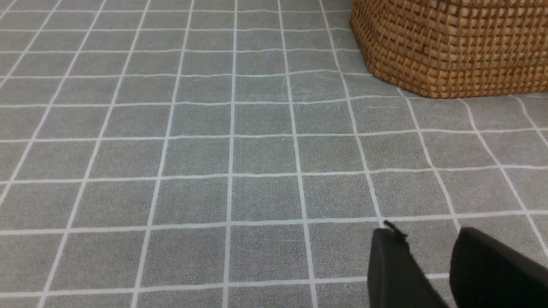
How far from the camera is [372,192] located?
0.845 feet

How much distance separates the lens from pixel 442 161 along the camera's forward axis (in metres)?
0.28

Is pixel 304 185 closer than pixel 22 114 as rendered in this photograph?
Yes

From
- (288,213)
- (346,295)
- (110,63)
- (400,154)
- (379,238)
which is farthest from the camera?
(110,63)

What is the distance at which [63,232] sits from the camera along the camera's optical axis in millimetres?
230

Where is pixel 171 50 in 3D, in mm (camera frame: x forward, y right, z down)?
(363, -98, -101)

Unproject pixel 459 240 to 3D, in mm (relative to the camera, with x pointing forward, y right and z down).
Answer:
(113, 53, 24)

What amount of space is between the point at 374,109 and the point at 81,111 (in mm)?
232

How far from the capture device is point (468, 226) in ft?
0.79

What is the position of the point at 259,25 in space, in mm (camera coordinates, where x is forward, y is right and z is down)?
(400, -18, -138)

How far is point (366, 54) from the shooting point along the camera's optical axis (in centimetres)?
35.3

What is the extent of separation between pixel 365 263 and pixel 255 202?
3.03 inches

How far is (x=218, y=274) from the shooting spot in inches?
8.50

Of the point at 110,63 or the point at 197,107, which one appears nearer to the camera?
the point at 197,107

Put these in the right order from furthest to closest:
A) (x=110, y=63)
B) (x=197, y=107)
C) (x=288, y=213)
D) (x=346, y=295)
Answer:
(x=110, y=63) → (x=197, y=107) → (x=288, y=213) → (x=346, y=295)

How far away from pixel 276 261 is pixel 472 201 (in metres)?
0.14

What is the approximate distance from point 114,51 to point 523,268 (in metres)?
0.36

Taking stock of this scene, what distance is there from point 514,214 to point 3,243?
12.29 inches

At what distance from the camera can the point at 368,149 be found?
11.19 inches

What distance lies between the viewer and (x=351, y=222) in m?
0.24

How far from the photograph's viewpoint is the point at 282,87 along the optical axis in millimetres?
331

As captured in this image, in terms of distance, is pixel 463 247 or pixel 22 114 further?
pixel 22 114

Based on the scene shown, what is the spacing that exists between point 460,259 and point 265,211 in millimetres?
146
